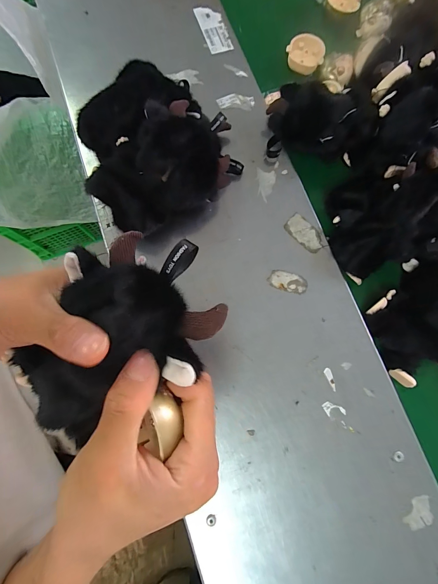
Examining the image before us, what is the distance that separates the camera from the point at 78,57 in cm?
39.3

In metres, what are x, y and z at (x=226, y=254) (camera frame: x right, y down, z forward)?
(0.009, -0.042, 0.321)

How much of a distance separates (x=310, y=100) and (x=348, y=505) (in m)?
0.417

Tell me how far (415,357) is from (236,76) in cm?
39.9

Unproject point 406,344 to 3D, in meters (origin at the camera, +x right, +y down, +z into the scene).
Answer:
(0.198, 0.055, 0.304)

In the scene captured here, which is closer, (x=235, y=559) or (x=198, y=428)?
(x=198, y=428)

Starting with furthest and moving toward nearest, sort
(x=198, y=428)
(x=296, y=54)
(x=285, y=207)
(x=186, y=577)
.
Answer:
1. (x=186, y=577)
2. (x=296, y=54)
3. (x=285, y=207)
4. (x=198, y=428)

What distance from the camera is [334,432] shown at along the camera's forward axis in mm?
286

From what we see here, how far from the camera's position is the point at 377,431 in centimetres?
28.7

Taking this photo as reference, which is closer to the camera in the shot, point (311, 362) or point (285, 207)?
point (311, 362)

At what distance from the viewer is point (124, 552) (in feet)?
2.027

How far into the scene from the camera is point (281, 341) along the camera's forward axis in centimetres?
30.5

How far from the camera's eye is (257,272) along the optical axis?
31.8 centimetres

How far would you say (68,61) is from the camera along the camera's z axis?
0.397 m

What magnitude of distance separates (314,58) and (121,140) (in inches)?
12.09

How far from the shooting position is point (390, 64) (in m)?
0.339

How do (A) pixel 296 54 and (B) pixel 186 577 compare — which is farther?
(B) pixel 186 577

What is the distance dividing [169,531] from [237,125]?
33.55 inches

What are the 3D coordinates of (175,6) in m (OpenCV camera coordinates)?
(-0.061, -0.395, 0.397)

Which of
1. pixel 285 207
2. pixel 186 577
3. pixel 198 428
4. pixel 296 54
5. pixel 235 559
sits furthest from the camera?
pixel 186 577

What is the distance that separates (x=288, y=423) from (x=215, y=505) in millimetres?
102

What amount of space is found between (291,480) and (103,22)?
60.5 cm

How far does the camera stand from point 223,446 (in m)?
0.279
